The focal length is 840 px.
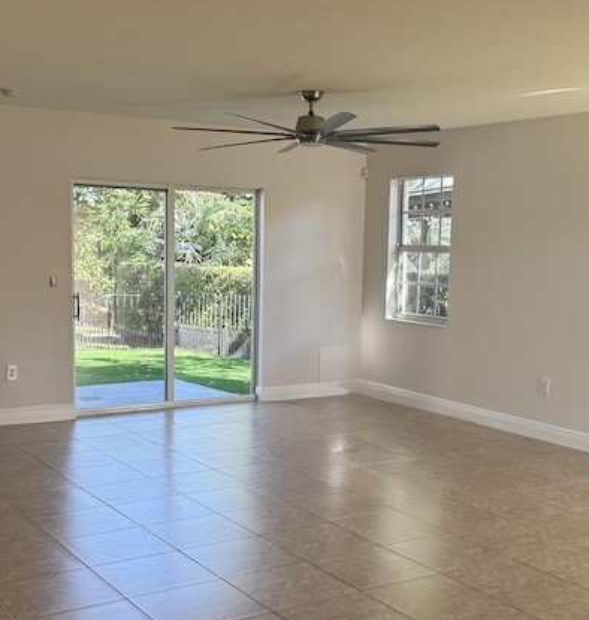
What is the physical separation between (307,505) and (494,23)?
2723 millimetres

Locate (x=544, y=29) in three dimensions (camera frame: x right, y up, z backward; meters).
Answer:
(1.09, 1.23, -3.65)

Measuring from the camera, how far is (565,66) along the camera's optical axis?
4.41 meters

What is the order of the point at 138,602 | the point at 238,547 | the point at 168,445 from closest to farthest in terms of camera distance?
the point at 138,602 < the point at 238,547 < the point at 168,445

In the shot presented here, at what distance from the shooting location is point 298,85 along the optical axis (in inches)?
199

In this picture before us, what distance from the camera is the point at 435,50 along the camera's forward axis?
13.4ft

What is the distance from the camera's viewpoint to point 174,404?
24.1ft

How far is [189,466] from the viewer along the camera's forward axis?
5.47 metres

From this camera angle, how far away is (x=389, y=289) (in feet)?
25.8

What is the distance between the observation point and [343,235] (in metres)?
7.99

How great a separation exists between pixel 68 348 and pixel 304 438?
2013 mm

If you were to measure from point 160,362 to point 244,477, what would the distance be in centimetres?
225

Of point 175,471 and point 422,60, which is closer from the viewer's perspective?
point 422,60

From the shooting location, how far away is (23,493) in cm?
480

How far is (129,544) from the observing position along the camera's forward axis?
4077 millimetres

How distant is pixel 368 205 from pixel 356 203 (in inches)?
4.5

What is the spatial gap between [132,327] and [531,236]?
3.32m

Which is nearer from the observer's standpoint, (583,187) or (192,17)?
(192,17)

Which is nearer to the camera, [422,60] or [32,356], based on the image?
[422,60]

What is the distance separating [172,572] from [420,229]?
461 cm

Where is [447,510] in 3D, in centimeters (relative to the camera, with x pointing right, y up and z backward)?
(85, -112, -475)

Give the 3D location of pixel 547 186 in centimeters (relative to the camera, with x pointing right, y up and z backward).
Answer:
(189, 93, -630)

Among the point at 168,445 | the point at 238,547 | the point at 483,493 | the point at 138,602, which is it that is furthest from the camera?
the point at 168,445
